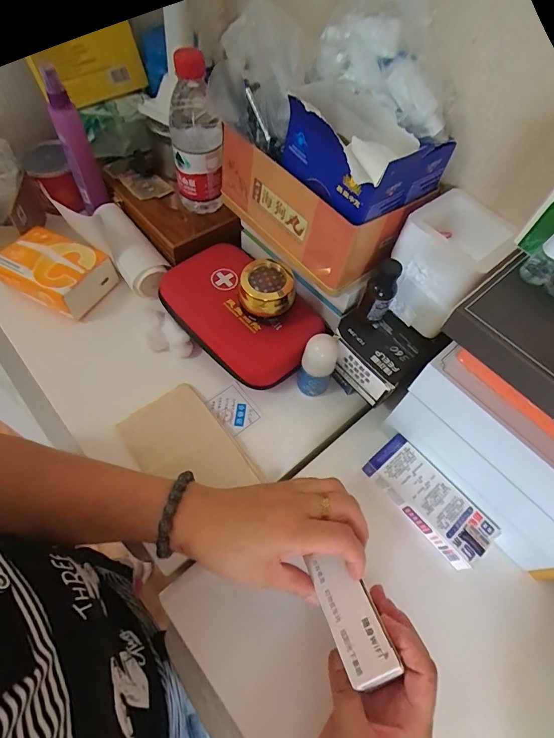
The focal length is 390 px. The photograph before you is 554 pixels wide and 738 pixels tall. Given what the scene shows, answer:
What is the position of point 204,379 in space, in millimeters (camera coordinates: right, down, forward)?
(-89, 13, 475)

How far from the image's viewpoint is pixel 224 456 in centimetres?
41.6

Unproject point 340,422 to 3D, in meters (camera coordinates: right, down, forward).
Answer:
(0.077, 0.066, 0.471)

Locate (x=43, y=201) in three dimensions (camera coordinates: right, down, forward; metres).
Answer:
(-0.344, -0.247, 0.569)

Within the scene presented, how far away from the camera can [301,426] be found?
1.511 feet

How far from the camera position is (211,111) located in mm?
431

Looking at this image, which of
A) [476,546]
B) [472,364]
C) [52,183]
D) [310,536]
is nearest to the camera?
[310,536]

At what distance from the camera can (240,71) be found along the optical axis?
34.6cm

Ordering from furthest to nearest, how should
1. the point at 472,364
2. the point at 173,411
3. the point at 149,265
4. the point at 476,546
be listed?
the point at 149,265 > the point at 173,411 > the point at 476,546 > the point at 472,364

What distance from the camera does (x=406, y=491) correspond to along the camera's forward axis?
397 millimetres

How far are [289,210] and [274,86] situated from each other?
105mm

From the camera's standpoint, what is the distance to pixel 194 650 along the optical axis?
357mm

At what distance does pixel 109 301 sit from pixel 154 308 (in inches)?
2.52

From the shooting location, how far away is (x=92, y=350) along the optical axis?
0.478 metres

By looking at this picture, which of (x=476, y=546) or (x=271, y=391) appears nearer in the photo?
(x=476, y=546)

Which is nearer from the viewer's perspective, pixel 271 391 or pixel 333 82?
pixel 333 82

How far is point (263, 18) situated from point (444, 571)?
53.8 centimetres

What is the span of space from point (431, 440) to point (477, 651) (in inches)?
7.97

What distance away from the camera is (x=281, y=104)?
0.361 metres

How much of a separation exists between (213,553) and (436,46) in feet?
1.414

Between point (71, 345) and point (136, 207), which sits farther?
point (136, 207)

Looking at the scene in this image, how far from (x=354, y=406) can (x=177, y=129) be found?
37.3cm

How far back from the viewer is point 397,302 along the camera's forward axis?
41.9 centimetres
